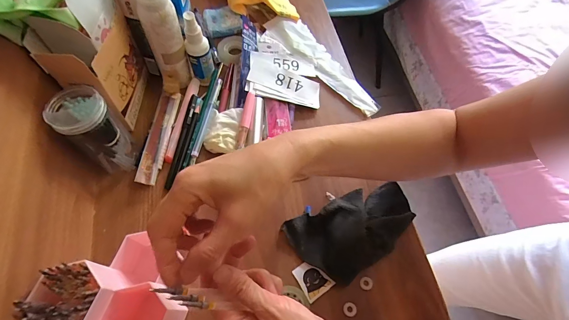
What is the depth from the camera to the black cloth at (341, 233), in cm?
37.7
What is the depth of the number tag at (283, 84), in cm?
46.7
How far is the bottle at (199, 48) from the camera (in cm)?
43.2
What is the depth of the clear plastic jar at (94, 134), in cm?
36.2
